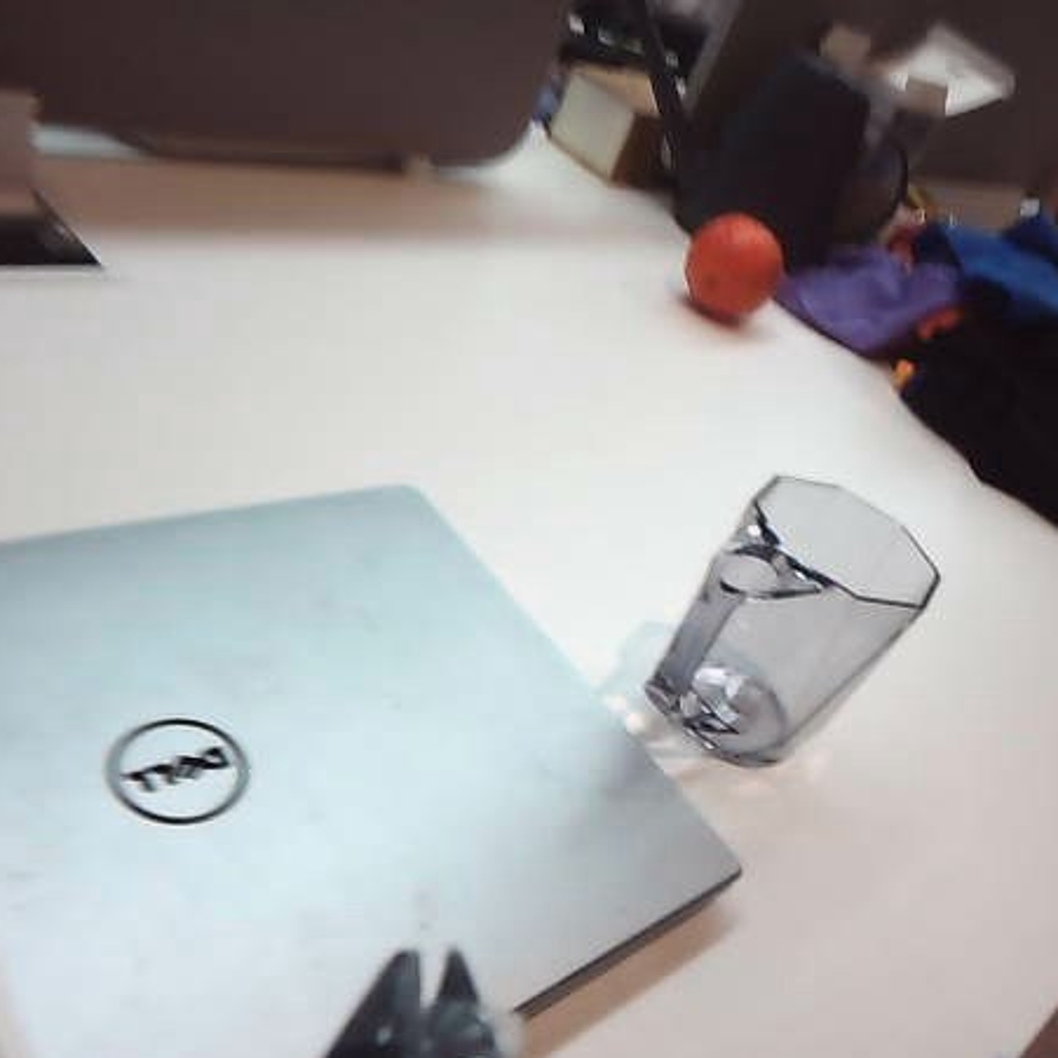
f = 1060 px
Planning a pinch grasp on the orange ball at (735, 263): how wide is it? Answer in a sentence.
Measured across, the orange ball at (735, 263) comes to 0.075 m.
